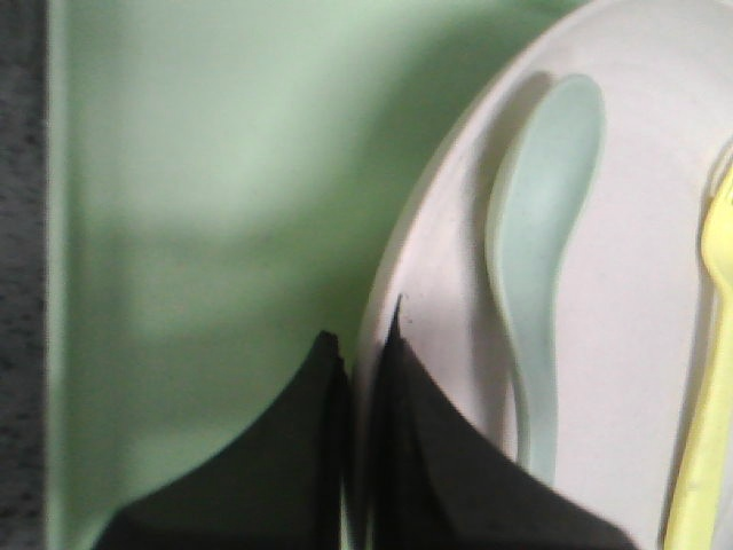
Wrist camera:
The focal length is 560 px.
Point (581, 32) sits 16 cm from the camera.
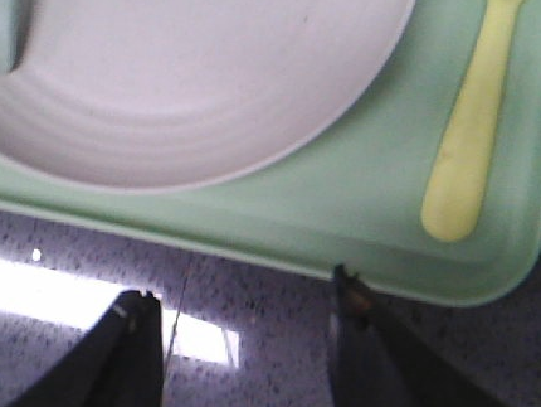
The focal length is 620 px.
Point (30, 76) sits 26 cm from the camera.
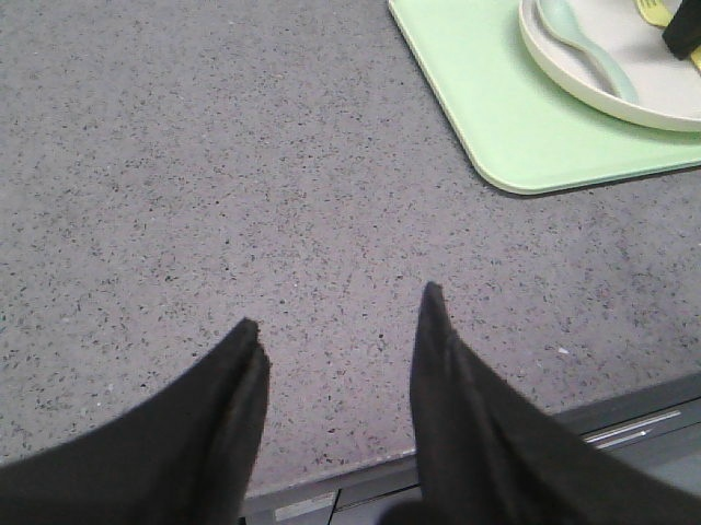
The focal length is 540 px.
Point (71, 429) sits 26 cm from the camera.
